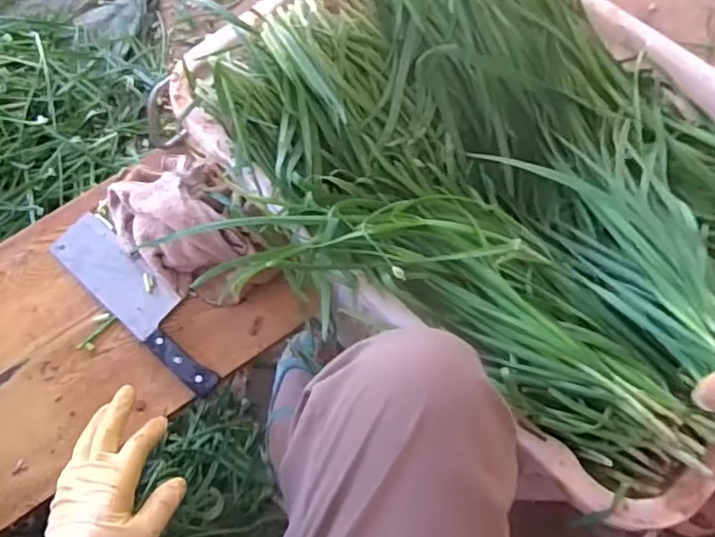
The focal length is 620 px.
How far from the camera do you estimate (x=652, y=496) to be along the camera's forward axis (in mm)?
590

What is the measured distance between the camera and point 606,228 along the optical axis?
674 millimetres

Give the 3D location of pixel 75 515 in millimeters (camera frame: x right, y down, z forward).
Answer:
(-215, 189, 445)

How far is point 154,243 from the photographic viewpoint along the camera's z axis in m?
0.66

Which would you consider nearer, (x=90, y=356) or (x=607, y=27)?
(x=90, y=356)

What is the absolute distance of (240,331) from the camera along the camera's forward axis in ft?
2.30

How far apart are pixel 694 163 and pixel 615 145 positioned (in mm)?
89

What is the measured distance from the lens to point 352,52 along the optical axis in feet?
2.21

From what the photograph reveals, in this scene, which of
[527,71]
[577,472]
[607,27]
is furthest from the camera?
[607,27]

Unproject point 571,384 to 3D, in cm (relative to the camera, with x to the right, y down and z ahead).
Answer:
(17.9, 10.1, 59.9)

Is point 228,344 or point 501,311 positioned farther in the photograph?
point 228,344

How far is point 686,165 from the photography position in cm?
74.1

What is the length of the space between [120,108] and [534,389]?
798mm

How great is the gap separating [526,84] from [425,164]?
138 mm

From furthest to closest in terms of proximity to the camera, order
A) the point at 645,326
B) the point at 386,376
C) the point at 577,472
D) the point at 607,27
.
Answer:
the point at 607,27, the point at 645,326, the point at 577,472, the point at 386,376

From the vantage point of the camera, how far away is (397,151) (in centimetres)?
67.4

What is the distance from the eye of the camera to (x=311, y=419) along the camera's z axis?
20.82 inches

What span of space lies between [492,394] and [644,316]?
23.5 centimetres

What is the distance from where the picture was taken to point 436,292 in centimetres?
62.2

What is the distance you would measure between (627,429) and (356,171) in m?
0.34

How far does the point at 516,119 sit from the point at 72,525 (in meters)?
0.59

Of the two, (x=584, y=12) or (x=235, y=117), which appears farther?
(x=584, y=12)

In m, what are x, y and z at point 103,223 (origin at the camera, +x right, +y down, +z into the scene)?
(-0.310, -0.054, 0.712)
